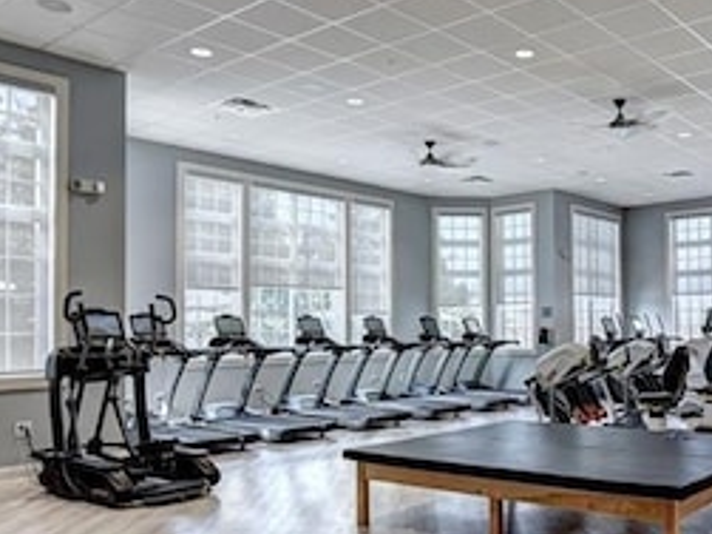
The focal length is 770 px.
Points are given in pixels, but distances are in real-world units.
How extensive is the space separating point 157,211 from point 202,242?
0.68 m

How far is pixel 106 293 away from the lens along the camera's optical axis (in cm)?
763

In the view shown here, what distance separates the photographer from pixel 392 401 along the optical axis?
11.0 m

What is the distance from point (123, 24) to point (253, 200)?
4678mm

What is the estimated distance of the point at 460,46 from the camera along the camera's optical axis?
6466 mm

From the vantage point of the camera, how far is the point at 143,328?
8065 mm

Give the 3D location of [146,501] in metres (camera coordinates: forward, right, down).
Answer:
(5.86, -1.37, 1.64)

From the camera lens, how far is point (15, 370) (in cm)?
732

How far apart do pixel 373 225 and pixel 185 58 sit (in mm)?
5707

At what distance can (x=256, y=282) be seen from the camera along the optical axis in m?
11.1

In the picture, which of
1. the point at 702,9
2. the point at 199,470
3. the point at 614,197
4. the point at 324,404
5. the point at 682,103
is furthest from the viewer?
the point at 614,197

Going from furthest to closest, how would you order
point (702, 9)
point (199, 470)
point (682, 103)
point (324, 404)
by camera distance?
point (324, 404) → point (682, 103) → point (199, 470) → point (702, 9)

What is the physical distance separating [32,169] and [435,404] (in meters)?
5.42

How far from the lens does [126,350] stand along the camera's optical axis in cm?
670

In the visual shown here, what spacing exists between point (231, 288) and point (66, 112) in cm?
379

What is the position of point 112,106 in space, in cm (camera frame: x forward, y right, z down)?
(781, -205, -142)

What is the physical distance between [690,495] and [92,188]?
5.90 metres

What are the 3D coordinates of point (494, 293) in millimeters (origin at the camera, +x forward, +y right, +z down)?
(13206, 2456, 476)

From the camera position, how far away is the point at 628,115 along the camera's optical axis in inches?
318

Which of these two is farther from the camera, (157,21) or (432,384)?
(432,384)

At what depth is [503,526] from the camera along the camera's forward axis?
4.19 m

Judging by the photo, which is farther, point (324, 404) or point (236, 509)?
point (324, 404)

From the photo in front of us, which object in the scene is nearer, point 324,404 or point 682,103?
point 682,103
